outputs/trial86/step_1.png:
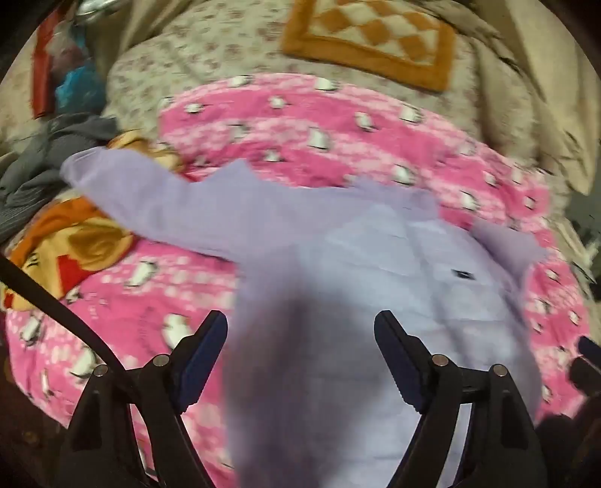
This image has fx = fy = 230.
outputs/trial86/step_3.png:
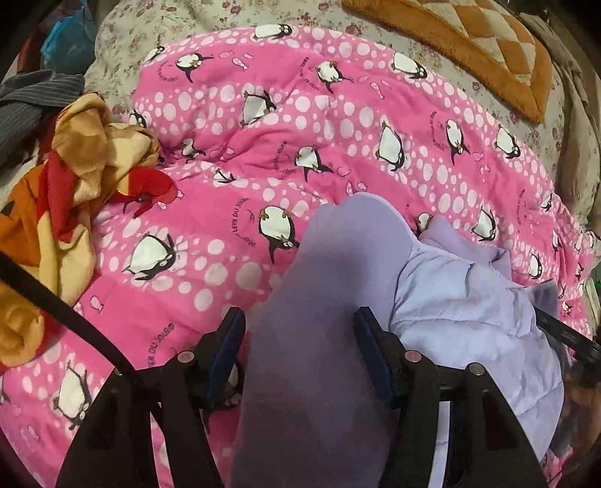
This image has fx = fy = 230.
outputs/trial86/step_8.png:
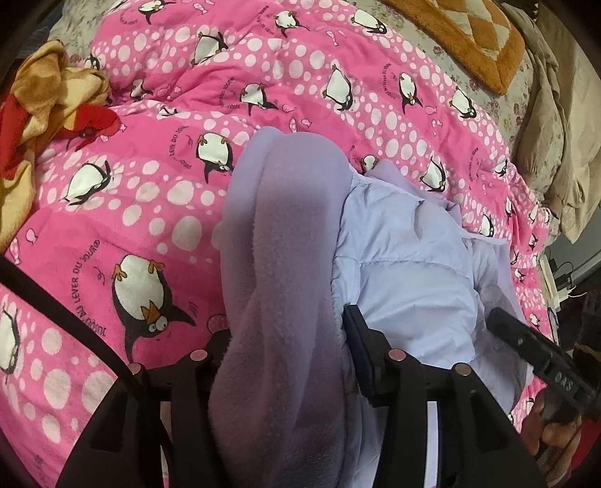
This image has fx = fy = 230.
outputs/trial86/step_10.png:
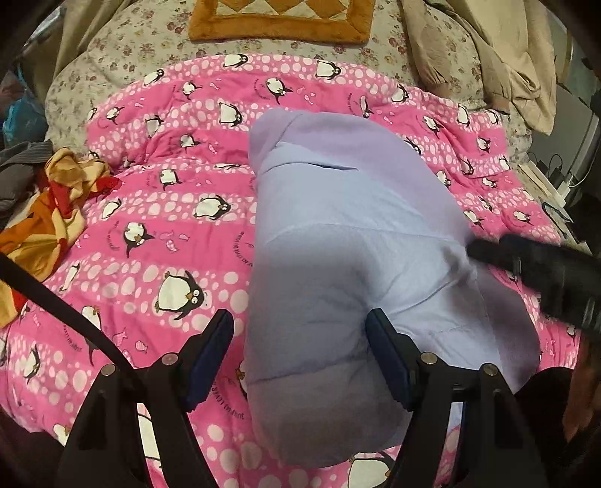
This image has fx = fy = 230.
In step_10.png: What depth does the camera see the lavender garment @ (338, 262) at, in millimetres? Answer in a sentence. The distance between the lens and the lavender garment @ (338, 262) is 123 millimeters.
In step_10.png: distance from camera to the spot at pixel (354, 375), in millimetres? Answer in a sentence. From the look of it, the spot at pixel (354, 375) is 93 millimeters from the camera.
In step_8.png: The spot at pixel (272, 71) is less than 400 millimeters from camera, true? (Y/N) Y
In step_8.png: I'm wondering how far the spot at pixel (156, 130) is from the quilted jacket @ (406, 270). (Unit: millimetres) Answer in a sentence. The spot at pixel (156, 130) lies at a distance from the quilted jacket @ (406, 270) of about 226 millimeters.
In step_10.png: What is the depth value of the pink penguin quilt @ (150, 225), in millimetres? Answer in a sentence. From where the picture was taken, the pink penguin quilt @ (150, 225) is about 250 millimeters away.
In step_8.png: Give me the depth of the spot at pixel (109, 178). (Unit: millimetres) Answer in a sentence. Looking through the camera, the spot at pixel (109, 178) is about 117 millimeters away.
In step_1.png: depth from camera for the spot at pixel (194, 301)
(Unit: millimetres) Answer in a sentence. The depth of the spot at pixel (194, 301) is 210 millimeters.
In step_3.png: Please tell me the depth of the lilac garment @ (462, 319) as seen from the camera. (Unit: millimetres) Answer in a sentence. The camera is separated from the lilac garment @ (462, 319) by 121 millimeters.
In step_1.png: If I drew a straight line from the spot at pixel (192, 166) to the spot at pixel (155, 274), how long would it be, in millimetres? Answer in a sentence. A string stretched from the spot at pixel (192, 166) to the spot at pixel (155, 274) would measure 288 millimeters.
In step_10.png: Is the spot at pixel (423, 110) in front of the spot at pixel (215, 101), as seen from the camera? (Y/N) N
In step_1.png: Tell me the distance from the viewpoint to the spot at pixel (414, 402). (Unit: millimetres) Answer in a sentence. The image puts the spot at pixel (414, 402) at a depth of 68 millimeters.
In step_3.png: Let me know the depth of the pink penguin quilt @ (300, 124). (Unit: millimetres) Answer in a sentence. The distance between the camera and the pink penguin quilt @ (300, 124) comes out to 221 millimeters.
